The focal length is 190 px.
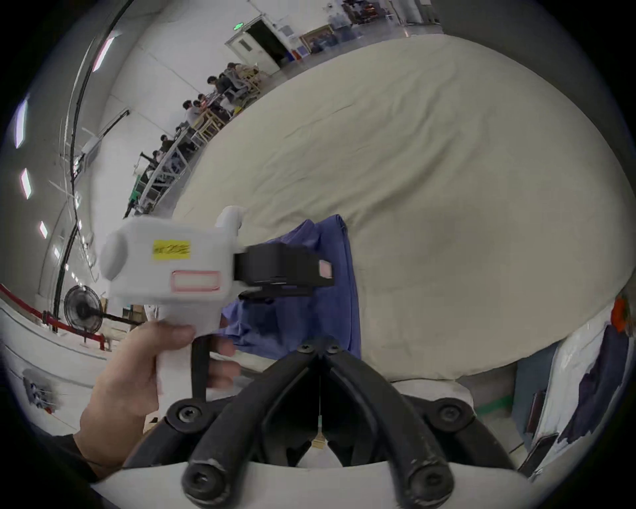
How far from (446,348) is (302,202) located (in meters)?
0.321

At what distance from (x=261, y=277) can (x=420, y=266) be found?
0.180 meters

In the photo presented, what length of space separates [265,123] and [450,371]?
902 millimetres

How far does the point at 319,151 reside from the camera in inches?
14.81

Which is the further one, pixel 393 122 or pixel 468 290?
pixel 393 122

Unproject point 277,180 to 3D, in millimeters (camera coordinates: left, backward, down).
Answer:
(96, -414, -174)

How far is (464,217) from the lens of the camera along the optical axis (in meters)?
0.192

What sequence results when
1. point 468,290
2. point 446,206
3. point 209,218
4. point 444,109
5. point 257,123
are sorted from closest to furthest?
point 468,290, point 446,206, point 444,109, point 209,218, point 257,123

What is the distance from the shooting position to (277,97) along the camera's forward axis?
2.444 feet

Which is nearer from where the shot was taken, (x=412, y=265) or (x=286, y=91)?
(x=412, y=265)

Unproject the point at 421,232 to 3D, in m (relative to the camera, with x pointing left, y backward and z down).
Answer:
(-0.133, -0.218, -0.028)

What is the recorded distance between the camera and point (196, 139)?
4139mm

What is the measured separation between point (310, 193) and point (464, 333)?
1.071 feet

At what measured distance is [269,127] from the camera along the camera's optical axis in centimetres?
59.0

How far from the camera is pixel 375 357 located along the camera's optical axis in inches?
7.75

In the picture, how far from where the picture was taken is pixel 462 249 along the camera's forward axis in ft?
0.604

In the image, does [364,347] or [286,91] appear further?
[286,91]

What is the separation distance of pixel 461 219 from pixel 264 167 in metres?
0.478

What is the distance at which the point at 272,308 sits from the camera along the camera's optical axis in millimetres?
284

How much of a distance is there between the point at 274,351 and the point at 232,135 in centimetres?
107.2

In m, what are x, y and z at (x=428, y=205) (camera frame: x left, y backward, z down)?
(-0.150, -0.222, -0.066)

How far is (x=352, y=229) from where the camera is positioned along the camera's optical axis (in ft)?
0.883

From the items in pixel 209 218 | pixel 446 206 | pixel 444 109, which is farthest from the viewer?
pixel 209 218
